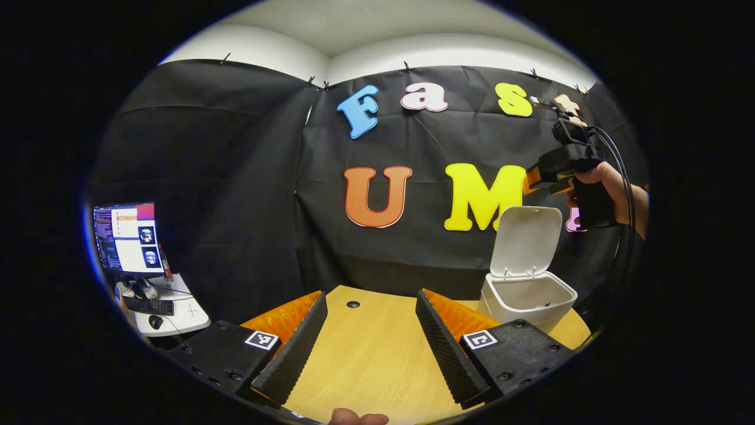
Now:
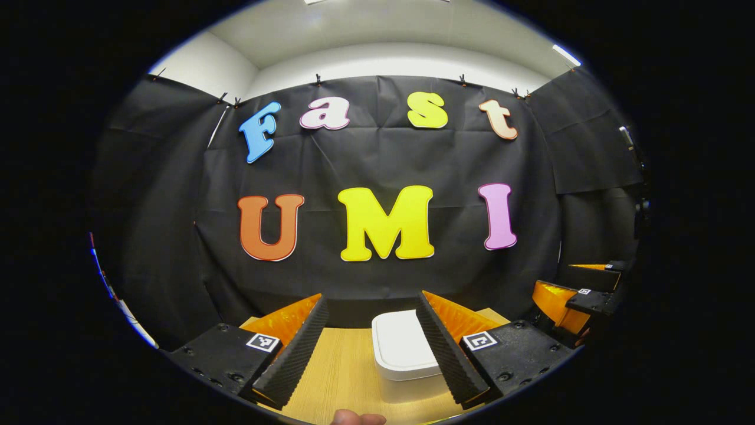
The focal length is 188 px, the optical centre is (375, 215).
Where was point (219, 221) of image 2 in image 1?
[322, 190]
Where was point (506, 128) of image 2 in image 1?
[579, 121]
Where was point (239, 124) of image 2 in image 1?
[336, 104]
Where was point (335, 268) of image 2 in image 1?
[436, 237]
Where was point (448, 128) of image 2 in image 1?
[533, 117]
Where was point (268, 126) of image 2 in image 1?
[368, 106]
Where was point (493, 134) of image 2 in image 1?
[570, 125]
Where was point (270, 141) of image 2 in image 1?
[374, 120]
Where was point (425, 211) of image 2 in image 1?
[520, 189]
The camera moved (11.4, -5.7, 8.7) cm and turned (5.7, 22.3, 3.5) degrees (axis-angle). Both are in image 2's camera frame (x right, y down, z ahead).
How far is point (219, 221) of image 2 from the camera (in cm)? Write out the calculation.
Same point in image 1: (322, 190)
Lens distortion: too large to triangulate
Estimated depth ≈ 58.5 cm
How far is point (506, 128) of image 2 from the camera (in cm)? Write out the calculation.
Same point in image 1: (579, 121)
Lens distortion: too large to triangulate
Estimated depth ≈ 60.9 cm
